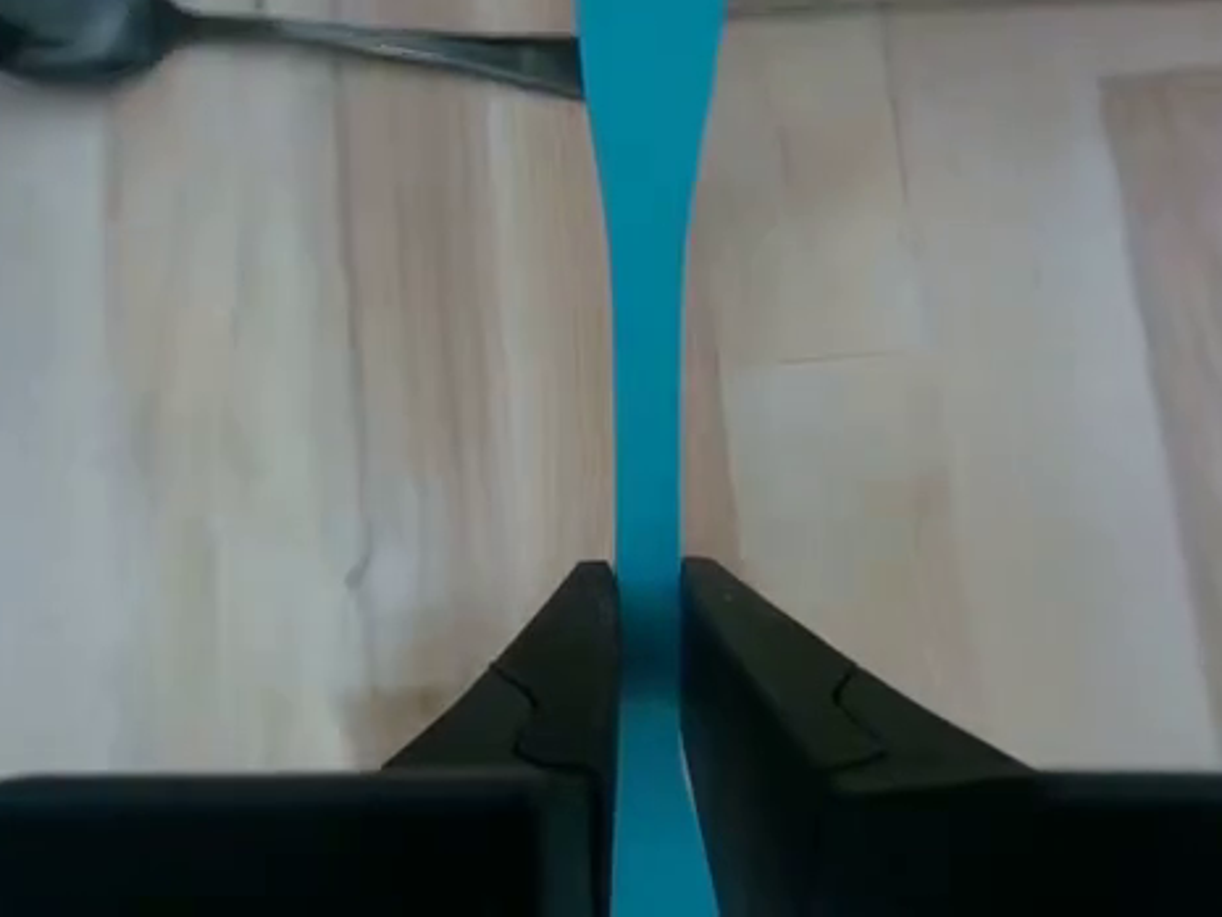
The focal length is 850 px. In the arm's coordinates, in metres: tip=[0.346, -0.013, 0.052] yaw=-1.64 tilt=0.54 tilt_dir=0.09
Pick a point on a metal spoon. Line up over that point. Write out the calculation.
Metal spoon: pixel (53, 24)
Going straight down, the gripper lands at: (658, 603)
Error right in the picture ≈ -0.123 m
Error up in the picture ≈ 0.120 m
Picture right, in the arm's axes = (cos(yaw), sin(yaw)) = (cos(-1.64), sin(-1.64)) = (-0.069, -0.998)
Picture up, in the arm's axes = (-sin(yaw), cos(yaw)) = (0.998, -0.069)
Move = error right × picture right + error up × picture up = -0.123 × (-0.069, -0.998) + 0.120 × (0.998, -0.069) = (0.128, 0.114) m
New position = tip + move = (0.346, -0.013) + (0.128, 0.114) = (0.474, 0.101) m
Distance to move = √(0.128² + 0.114²) = 0.171 m
Already lined up (within 0.02 m)? 0.171 ≥ 0.02, so no
